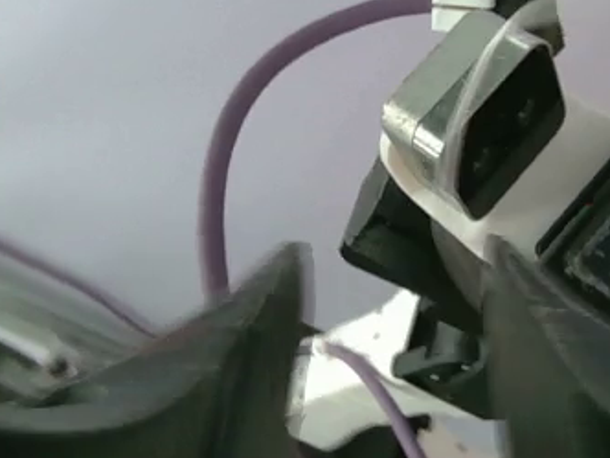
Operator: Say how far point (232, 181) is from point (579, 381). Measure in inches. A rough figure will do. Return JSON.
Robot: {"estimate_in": 31}
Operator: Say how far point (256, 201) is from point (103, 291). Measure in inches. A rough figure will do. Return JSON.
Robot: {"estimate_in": 9}
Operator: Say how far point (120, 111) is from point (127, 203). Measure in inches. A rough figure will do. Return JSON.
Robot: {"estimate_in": 5}
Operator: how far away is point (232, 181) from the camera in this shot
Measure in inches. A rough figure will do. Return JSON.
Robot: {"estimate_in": 34}
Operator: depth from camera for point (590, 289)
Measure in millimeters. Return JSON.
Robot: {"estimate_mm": 172}
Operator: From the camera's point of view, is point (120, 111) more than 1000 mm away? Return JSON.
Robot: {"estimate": false}
